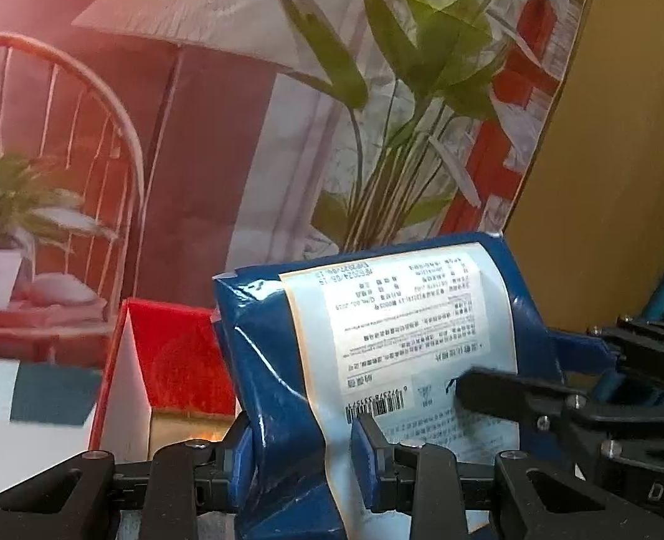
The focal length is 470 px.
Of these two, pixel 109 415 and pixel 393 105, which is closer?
pixel 109 415

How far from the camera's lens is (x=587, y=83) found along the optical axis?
1.859ft

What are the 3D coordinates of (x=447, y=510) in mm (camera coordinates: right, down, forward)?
(20, 40, 69)

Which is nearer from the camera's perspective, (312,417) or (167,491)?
(167,491)

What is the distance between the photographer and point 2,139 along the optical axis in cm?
39.1

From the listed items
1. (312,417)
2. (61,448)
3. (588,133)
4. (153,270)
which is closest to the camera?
(312,417)

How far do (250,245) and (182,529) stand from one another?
51.4 centimetres

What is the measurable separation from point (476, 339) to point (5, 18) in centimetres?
50.0

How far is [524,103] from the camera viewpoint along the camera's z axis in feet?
1.885

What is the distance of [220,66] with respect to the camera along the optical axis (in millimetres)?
442

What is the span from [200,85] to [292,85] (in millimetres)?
99

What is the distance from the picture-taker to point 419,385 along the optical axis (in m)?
0.154

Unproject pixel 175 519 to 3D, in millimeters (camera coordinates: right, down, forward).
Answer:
(-25, 40, 65)

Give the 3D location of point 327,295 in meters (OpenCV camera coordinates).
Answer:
(-0.002, 0.008, 0.150)

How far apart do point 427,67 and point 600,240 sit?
379mm

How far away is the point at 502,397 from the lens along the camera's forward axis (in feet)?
0.504

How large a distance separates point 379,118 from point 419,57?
0.092 m

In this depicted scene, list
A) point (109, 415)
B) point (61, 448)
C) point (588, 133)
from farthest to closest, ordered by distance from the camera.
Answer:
point (588, 133), point (61, 448), point (109, 415)

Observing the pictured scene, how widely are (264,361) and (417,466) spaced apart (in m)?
0.066

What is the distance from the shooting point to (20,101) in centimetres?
38.0

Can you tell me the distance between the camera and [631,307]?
648mm

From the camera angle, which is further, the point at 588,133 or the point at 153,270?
the point at 588,133

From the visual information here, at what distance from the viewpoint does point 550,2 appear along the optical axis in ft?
1.658
